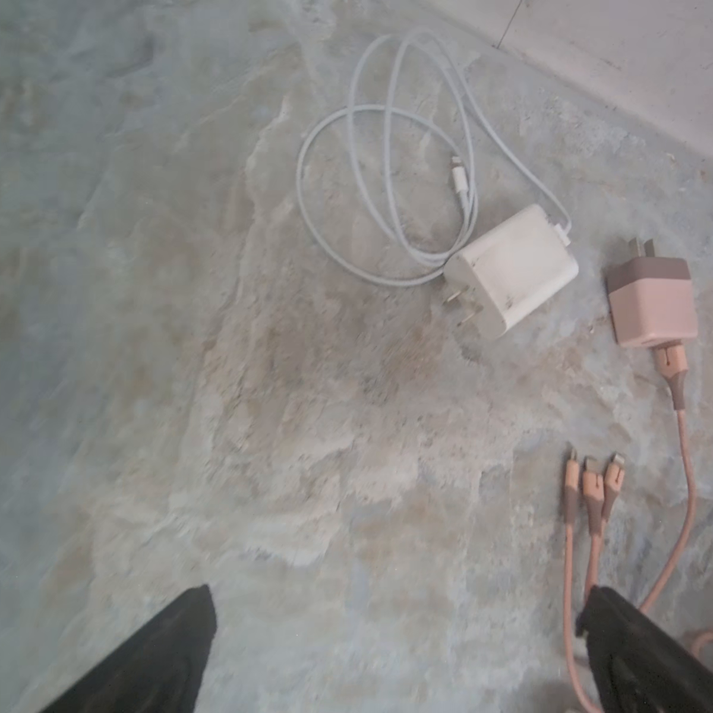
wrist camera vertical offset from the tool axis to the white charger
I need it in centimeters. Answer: Up 4.1 centimetres.
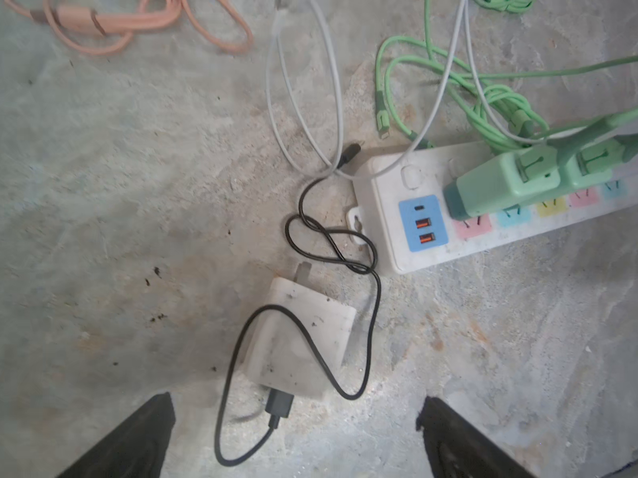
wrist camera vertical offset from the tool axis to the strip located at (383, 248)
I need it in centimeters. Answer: Up 0.7 centimetres.
